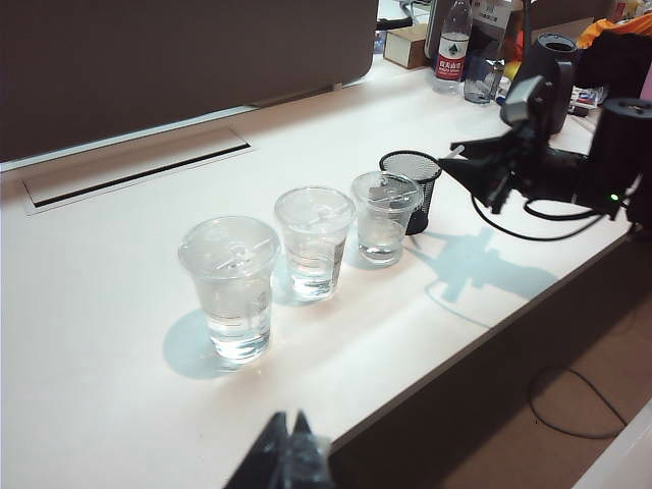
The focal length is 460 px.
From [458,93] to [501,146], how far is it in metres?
0.666

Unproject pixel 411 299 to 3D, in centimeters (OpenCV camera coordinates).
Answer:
(10.0, 7.0, 60.8)

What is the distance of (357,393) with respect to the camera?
19.51 inches

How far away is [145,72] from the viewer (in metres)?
0.823

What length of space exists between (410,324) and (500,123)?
0.656 meters

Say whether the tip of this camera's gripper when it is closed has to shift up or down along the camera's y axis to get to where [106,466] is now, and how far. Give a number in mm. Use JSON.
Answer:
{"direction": "down", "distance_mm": 164}

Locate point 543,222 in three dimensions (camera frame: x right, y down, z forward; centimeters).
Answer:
(34.0, -3.8, 75.7)

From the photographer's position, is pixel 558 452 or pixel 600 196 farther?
pixel 558 452

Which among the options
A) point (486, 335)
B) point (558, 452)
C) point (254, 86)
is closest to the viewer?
point (486, 335)

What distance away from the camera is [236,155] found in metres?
0.865

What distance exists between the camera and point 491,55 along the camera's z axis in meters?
1.082

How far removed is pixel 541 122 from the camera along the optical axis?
20.21 inches

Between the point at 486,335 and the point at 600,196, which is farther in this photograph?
the point at 486,335

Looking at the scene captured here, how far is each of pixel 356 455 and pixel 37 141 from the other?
0.992 m

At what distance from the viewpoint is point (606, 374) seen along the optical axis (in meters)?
1.432

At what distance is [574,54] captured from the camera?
90.5 centimetres

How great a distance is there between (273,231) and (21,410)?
30.6cm

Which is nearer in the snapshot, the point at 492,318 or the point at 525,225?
the point at 492,318

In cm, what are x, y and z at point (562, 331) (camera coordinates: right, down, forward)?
(76.1, 28.7, 155.2)

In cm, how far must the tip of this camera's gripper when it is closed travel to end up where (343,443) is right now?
41.2

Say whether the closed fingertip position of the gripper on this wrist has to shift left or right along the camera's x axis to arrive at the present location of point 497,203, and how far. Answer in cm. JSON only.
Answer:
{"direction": "right", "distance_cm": 19.0}

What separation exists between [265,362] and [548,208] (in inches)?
21.72

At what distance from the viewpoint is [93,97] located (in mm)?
795

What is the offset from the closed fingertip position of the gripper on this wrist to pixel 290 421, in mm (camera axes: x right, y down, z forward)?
(-35, 139, 373)

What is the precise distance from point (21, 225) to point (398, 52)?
1007mm

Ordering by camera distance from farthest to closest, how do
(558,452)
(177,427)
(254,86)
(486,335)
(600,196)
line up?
(558,452) → (254,86) → (486,335) → (600,196) → (177,427)

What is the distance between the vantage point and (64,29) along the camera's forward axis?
709mm
